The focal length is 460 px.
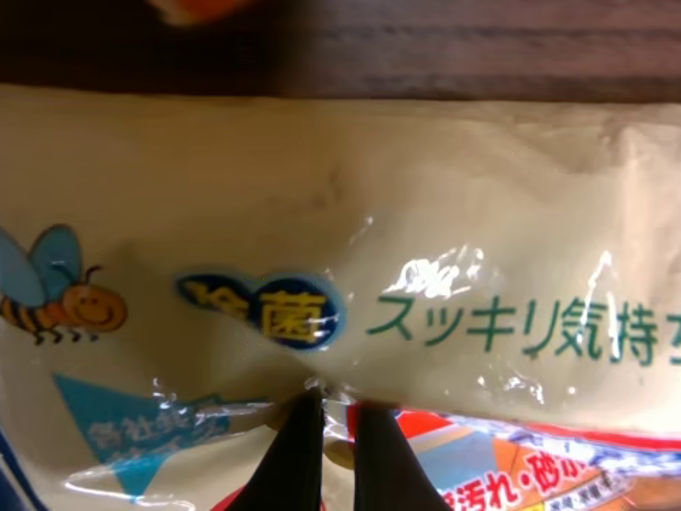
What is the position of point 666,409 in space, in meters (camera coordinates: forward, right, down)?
(0.094, 0.065, 0.031)

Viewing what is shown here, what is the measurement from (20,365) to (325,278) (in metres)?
0.060

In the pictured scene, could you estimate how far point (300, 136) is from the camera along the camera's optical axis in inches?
2.84

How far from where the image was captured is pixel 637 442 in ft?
0.334

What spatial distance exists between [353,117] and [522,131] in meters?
0.029

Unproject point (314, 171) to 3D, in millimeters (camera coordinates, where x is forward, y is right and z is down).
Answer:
(73, -4, -13)

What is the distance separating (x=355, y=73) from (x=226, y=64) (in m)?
0.021

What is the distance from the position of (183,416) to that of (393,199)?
0.061 m

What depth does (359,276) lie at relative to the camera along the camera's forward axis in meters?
0.079

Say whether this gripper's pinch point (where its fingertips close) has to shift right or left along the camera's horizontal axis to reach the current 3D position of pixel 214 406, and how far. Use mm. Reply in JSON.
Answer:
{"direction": "left", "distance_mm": 21}

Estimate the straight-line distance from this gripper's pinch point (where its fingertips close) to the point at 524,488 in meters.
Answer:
0.060

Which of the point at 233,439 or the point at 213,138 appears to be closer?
the point at 213,138

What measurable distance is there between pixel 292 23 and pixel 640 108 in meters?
0.065

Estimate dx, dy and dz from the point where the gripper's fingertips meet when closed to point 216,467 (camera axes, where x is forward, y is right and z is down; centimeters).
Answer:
(0.5, -2.3, 1.3)

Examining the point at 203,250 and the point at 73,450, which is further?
the point at 73,450

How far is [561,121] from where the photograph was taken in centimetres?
8.0

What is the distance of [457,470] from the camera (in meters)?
0.110

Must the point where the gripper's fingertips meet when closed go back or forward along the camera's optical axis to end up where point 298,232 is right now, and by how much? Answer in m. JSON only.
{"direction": "back", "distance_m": 0.020}

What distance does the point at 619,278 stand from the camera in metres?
0.083

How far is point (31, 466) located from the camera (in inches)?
3.82

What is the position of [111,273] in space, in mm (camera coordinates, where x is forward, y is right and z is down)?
(77, -39, 3)

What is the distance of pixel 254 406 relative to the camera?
9.1 cm

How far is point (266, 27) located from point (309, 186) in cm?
2.5

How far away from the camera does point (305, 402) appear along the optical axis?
0.088 metres
